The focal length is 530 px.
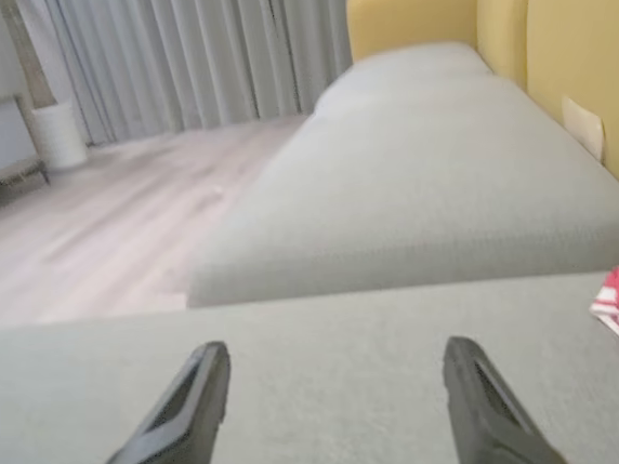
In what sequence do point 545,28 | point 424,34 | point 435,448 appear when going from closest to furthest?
1. point 435,448
2. point 545,28
3. point 424,34

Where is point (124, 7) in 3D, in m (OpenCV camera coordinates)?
(-1.237, -1.493, 3.852)

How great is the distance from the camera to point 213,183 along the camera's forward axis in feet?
8.009

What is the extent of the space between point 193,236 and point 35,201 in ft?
4.658

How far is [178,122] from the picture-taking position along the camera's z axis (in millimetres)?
4100

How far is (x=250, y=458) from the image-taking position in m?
0.253

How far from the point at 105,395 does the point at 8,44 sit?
3.789 m

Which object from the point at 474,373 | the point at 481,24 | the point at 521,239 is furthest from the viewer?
the point at 481,24

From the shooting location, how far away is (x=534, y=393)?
262 millimetres

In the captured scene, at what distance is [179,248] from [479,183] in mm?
1255

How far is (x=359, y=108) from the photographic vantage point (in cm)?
125.4

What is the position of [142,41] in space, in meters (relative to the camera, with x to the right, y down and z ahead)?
(-1.149, -1.292, 3.919)

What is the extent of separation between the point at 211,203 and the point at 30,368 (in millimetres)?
1772

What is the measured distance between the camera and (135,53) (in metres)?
3.953

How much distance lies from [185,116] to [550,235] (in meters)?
3.789

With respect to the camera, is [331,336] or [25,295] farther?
[25,295]

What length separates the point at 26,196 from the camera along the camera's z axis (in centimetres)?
294.9

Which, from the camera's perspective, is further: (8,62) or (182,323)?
(8,62)

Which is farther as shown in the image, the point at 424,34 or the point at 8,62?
the point at 8,62

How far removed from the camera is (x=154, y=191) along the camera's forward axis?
2523mm

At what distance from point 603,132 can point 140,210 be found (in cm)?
186.6

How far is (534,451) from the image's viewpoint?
2.92 inches

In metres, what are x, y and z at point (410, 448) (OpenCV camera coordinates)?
(0.048, 0.103, 0.240)
